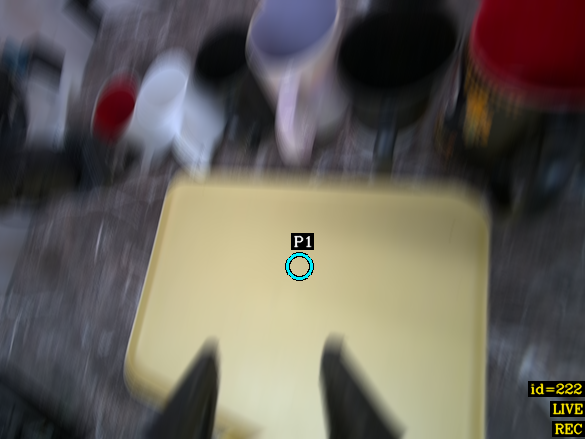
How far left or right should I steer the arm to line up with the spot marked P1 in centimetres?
Right 4 cm
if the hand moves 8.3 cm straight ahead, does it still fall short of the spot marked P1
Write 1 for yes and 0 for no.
1
